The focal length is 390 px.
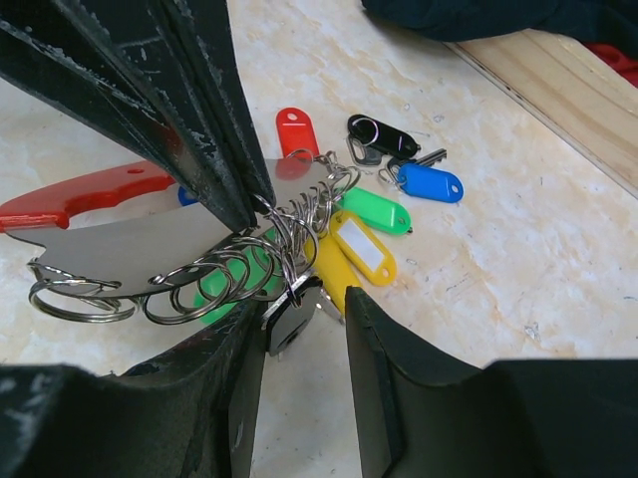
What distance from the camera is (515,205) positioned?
0.885ft

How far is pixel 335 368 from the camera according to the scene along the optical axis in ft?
0.622

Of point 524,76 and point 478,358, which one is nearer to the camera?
point 478,358

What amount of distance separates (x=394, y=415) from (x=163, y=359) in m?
0.045

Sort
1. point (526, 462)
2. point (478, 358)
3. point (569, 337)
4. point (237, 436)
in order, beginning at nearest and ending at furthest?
point (526, 462) < point (237, 436) < point (478, 358) < point (569, 337)

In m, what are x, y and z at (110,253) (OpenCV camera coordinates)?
(-0.053, 0.003, 0.099)

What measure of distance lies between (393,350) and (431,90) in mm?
253

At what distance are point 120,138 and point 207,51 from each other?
0.139 ft

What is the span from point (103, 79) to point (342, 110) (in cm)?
18.6

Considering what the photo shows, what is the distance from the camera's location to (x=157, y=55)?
2.81 inches

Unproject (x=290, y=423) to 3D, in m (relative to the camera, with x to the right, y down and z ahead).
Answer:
(-0.013, 0.081, 0.174)

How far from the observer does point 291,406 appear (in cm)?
17.7

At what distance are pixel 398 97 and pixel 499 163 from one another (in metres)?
0.088

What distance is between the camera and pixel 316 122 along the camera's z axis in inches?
9.49

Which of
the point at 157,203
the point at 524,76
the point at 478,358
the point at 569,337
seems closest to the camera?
the point at 157,203

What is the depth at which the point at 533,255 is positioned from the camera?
25.8cm

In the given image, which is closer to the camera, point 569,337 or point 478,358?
point 478,358

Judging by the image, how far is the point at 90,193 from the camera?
0.149 metres

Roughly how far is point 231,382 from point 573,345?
0.236m

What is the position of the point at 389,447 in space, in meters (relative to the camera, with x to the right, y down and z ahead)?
(0.013, 0.037, 0.069)

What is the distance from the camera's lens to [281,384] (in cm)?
17.9

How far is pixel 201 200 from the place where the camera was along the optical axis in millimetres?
109
